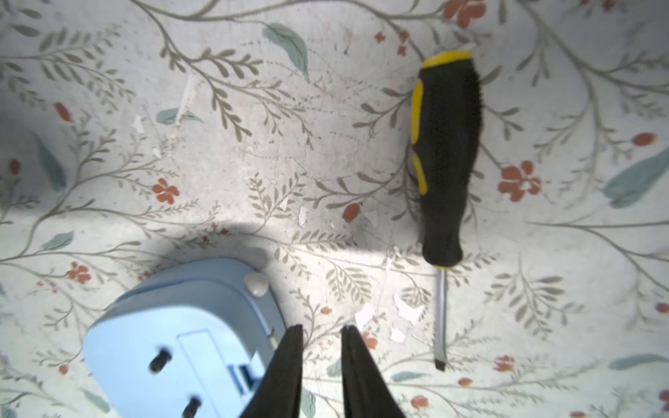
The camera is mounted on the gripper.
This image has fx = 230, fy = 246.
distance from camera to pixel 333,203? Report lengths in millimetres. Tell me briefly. Pixel 333,203 is at a depth of 126 millimetres.
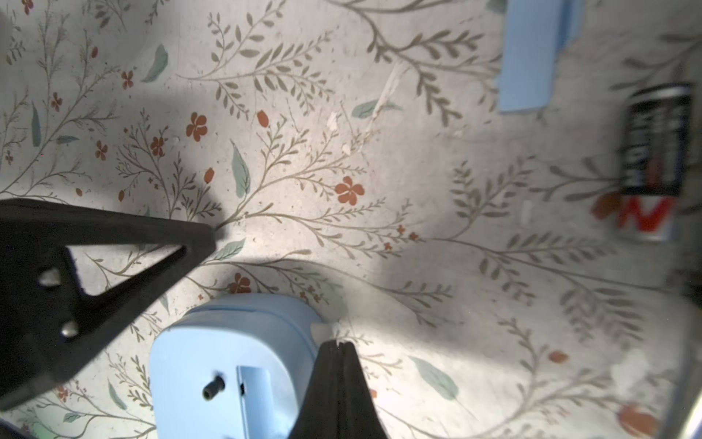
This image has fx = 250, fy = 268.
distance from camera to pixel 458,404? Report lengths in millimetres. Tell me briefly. Pixel 458,404 is at a depth of 122 millimetres.
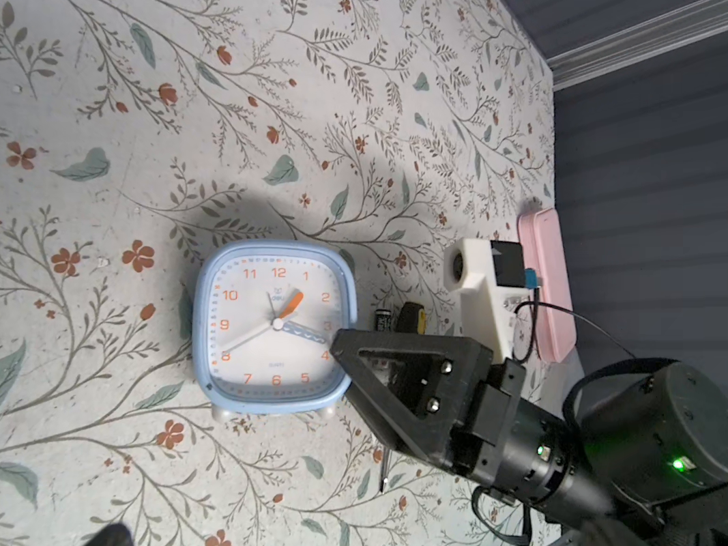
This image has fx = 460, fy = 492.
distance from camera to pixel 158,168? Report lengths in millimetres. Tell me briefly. Pixel 158,168 is at a depth of 260 millimetres.
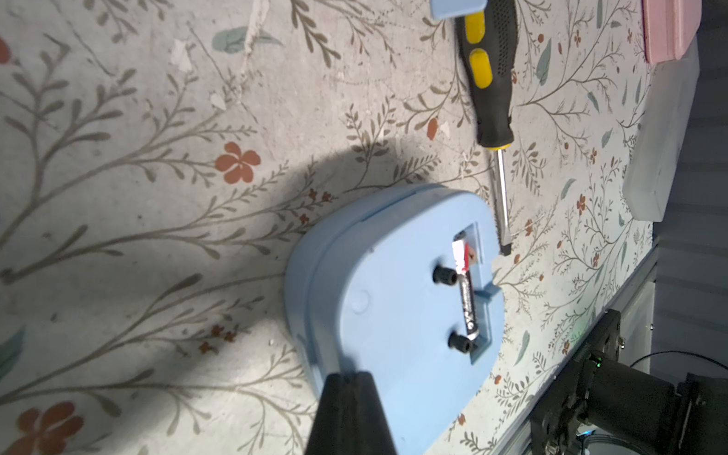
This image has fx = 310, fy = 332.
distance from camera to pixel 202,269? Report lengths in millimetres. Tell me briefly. Pixel 202,269 is at a depth of 99 millimetres.
